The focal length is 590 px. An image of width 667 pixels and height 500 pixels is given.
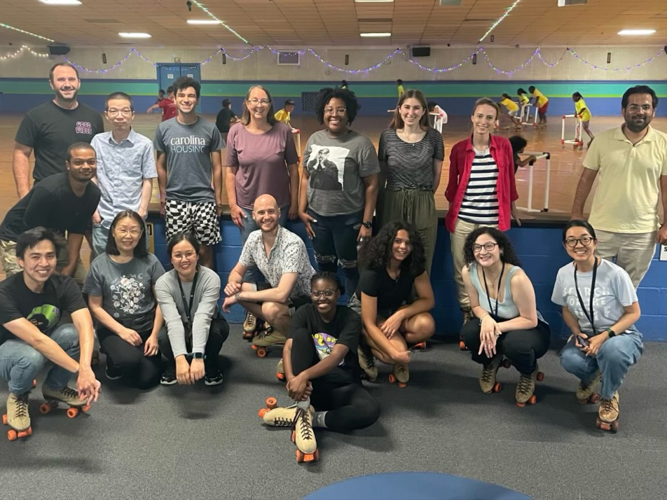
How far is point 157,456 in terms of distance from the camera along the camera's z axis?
2.46 meters

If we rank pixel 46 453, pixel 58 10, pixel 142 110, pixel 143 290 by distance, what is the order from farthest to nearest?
pixel 142 110 → pixel 58 10 → pixel 143 290 → pixel 46 453

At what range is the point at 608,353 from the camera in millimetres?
2708

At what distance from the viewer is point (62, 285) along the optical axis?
2723 mm

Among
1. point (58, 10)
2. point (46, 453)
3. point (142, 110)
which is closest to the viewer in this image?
point (46, 453)

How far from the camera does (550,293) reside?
12.4ft

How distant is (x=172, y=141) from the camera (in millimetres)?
3438

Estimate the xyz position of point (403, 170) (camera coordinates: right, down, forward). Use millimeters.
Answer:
(394, -445, 3315)

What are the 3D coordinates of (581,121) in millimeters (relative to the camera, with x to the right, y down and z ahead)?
(4677, -2422, 11201)

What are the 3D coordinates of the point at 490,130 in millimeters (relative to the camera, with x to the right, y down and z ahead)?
(851, -650, 3227)

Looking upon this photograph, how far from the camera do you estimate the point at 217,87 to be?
21863 mm

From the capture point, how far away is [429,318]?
123 inches

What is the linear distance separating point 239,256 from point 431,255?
4.25ft

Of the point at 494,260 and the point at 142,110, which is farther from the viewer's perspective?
the point at 142,110

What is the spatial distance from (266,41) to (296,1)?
319 inches

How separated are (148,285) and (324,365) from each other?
1089mm

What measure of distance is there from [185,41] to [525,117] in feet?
37.6

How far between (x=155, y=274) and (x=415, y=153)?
1555 millimetres

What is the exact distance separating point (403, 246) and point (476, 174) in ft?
2.27

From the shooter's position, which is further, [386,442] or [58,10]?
[58,10]

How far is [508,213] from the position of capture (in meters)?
3.32

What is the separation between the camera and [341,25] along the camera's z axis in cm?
1600

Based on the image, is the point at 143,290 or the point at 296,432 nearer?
the point at 296,432
